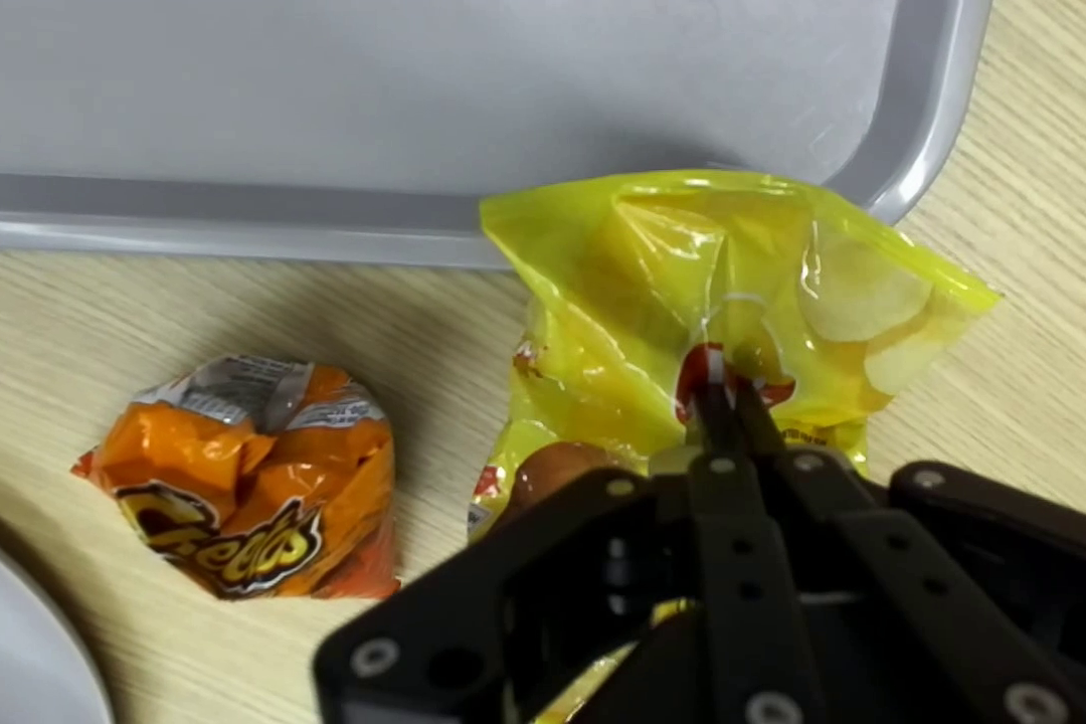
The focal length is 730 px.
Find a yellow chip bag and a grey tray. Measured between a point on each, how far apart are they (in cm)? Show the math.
Yellow chip bag: at (707, 275), depth ≈ 16.5 cm
Grey tray: at (278, 129), depth ≈ 22.4 cm
Gap across the image ≈ 13.2 cm
Depth gap = 22.4 − 16.5 = 5.9 cm
Total distance = √(gap across the image² + depth gap²) = √(13.2² + 5.9²) = 14.5 cm
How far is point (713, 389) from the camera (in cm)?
15.9
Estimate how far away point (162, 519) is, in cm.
20.9
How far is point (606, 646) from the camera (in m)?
0.12
